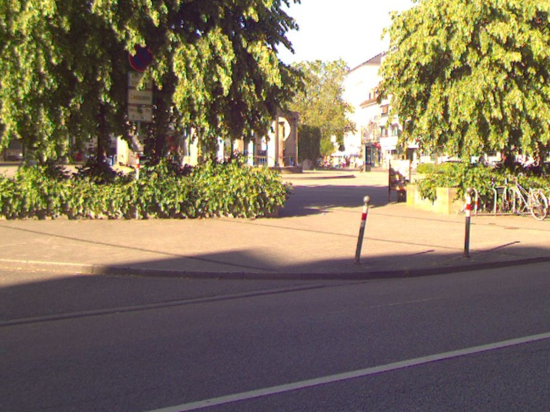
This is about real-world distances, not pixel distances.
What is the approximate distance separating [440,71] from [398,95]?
125 cm

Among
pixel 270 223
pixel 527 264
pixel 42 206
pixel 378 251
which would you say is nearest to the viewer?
pixel 527 264

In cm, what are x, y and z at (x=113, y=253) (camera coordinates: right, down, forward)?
(-227, 64, 943)

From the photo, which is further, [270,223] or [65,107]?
[65,107]

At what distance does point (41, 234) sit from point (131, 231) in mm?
1486

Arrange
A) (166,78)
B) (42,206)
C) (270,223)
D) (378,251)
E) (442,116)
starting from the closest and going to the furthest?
(378,251), (270,223), (42,206), (166,78), (442,116)

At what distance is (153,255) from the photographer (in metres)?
9.47

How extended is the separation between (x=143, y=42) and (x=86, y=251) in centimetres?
592

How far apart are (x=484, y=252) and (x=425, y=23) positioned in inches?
328

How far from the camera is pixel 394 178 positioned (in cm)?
1918

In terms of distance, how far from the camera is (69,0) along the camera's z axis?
13.3m

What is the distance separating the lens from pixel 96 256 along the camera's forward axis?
30.8ft

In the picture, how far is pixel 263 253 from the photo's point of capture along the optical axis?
9.72 metres

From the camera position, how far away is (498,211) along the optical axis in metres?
15.9

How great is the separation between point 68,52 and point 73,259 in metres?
5.70

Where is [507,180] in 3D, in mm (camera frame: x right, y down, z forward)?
(6082, -640, 16488)

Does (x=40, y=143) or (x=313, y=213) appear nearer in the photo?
(x=40, y=143)

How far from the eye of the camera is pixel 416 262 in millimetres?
9268

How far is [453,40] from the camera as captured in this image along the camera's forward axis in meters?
16.0

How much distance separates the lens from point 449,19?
16.7 meters

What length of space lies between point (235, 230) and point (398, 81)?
8.25 m

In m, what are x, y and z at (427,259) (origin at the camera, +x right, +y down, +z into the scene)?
(2.25, 0.75, 9.46)

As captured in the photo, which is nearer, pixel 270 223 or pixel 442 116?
pixel 270 223
